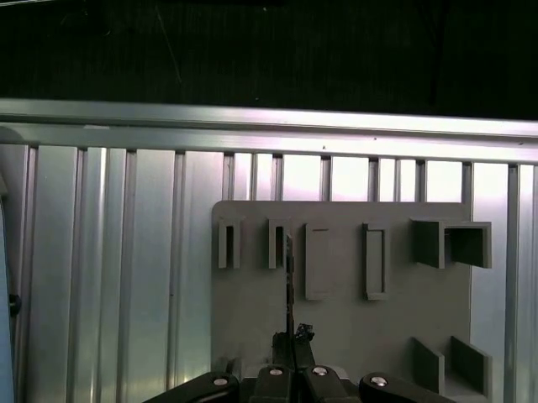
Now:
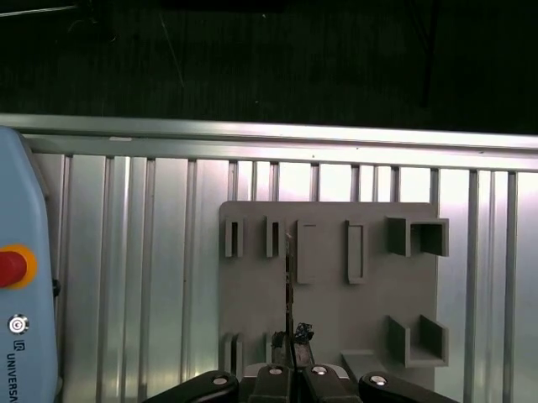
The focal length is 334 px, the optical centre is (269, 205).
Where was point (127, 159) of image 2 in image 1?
[103, 150]
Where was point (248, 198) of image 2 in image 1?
[246, 197]
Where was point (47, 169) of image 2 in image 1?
[7, 162]
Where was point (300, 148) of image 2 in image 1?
[308, 138]
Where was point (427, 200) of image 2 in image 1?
[459, 199]
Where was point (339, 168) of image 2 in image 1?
[354, 161]
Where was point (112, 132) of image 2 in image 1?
[86, 119]
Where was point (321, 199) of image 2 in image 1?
[333, 198]
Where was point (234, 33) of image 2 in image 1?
[234, 26]
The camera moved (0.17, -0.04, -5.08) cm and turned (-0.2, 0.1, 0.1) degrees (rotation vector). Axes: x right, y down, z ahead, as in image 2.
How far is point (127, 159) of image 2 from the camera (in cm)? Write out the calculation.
In image 1: (103, 150)
Lens distortion: small
Without the rotation = (103, 150) rotated by (0.2, -0.1, -0.1) degrees = (102, 149)
Shift in x = 102 - 127 = -25 px
Pixels from centre = 102 - 269 = -167 px
Depth = (focal length × move right - pixels from centre × move ahead) / shift = (334 × 0.17 - (-167) × (-5.08)) / (-25) = (56.78 - 848.36) / (-25) = -791.58 / (-25) = 31.7 cm
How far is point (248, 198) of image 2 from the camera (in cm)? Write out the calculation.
In image 1: (246, 197)
Lens distortion: small
Without the rotation = (246, 197) rotated by (0.2, -0.1, -0.1) degrees = (245, 196)
Shift in x = 245 - 248 = -3 px, too small to triangulate
Depth by eye ≈ 31.8 cm
